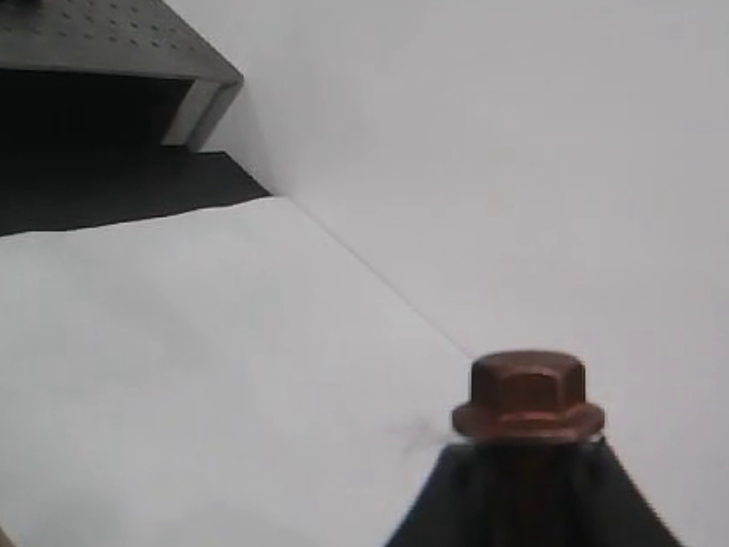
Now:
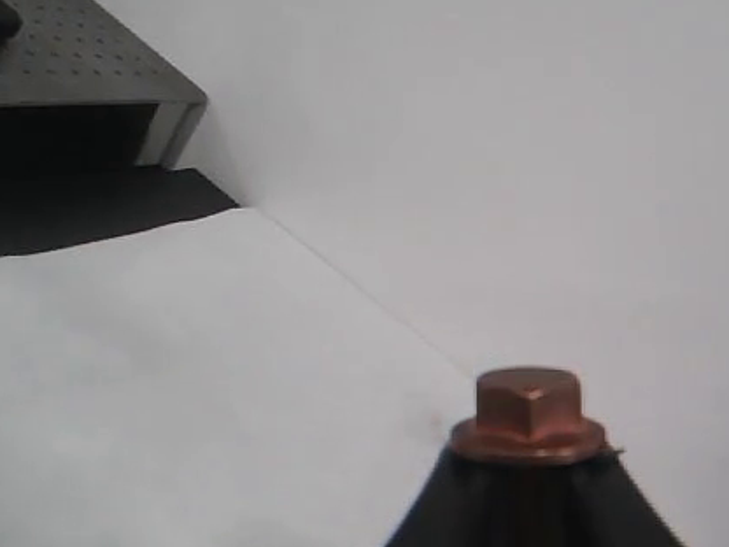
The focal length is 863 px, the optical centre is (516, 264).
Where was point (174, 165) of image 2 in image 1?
[202, 147]
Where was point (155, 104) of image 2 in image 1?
[189, 80]
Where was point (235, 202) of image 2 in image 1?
[266, 190]
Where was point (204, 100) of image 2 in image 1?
[238, 80]
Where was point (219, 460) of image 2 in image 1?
[262, 467]
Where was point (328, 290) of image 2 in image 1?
[360, 289]
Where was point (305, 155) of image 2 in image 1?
[343, 145]
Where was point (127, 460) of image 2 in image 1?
[167, 463]
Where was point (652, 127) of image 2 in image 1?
[721, 138]
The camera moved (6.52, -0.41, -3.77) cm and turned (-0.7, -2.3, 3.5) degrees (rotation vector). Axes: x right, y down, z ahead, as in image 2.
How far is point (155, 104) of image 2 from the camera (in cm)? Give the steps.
In image 1: (189, 80)
Lens distortion: small
With the camera's turn undone = (189, 80) rotated by (0.7, 2.3, -3.5) degrees = (217, 91)
Disparity in x = 217 - 155 = 62 px
Pixels from centre = 217 - 516 = -299 px
Depth = (focal length × move right - pixels from centre × move ahead) / disparity = (863 × 6.52 - (-299) × (-3.77)) / 62 = (5626.76 - 1127.23) / 62 = 4499.53 / 62 = 72.6 cm
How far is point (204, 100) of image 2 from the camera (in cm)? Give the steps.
In image 1: (238, 80)
Lens distortion: small
With the camera's turn undone = (238, 80) rotated by (0.7, 2.3, -3.5) degrees = (264, 87)
Disparity in x = 264 - 204 = 60 px
Pixels from centre = 264 - 516 = -252 px
Depth = (focal length × move right - pixels from centre × move ahead) / disparity = (863 × 6.52 - (-252) × (-3.77)) / 60 = (5626.76 - 950.04) / 60 = 4676.72 / 60 = 77.9 cm
